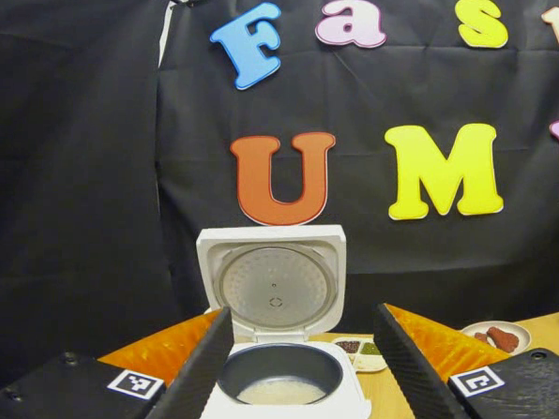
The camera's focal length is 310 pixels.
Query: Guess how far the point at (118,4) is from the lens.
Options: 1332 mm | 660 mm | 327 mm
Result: 660 mm
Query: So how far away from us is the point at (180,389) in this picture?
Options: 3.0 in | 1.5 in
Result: 3.0 in
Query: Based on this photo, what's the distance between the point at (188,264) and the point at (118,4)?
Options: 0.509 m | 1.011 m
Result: 1.011 m
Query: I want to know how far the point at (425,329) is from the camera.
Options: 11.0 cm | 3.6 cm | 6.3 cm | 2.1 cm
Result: 11.0 cm
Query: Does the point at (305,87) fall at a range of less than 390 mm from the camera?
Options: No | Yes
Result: No
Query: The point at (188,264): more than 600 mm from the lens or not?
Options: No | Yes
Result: Yes
